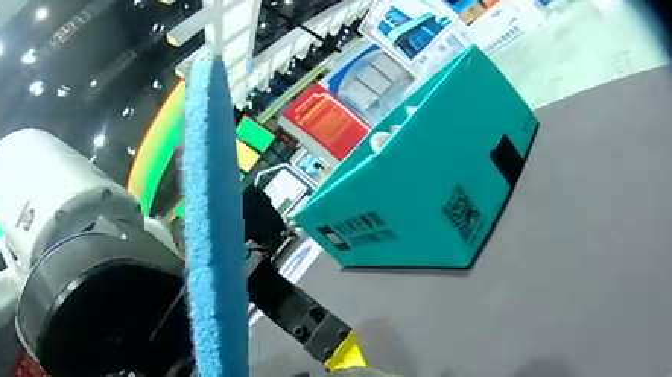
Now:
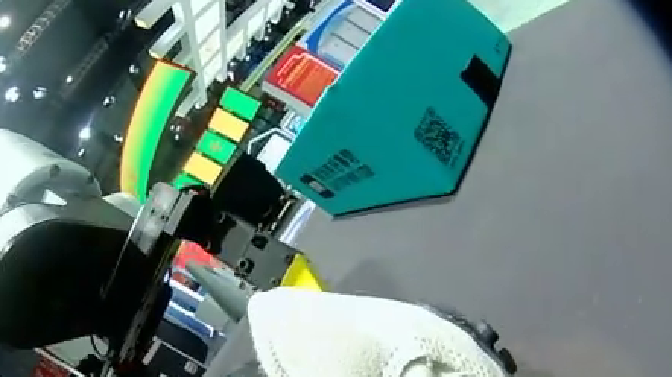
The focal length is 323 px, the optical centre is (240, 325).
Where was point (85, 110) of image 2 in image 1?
[103, 116]
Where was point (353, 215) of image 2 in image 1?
[365, 270]
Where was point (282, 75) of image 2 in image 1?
[299, 112]
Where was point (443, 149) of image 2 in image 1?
[465, 226]
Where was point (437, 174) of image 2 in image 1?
[456, 248]
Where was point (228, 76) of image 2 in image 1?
[247, 106]
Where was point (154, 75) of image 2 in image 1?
[175, 93]
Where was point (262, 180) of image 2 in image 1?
[267, 215]
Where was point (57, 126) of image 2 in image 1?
[73, 128]
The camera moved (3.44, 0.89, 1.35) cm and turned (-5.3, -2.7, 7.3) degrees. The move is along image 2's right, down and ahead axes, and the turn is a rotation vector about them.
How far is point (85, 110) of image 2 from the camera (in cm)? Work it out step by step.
Same point in image 1: (103, 116)
Lens distortion: too large to triangulate
Depth by eye ~ 489.7 cm
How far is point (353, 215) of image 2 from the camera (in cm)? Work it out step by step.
Same point in image 1: (365, 270)
Lens distortion: too large to triangulate
Depth by eye ~ 46.6 cm
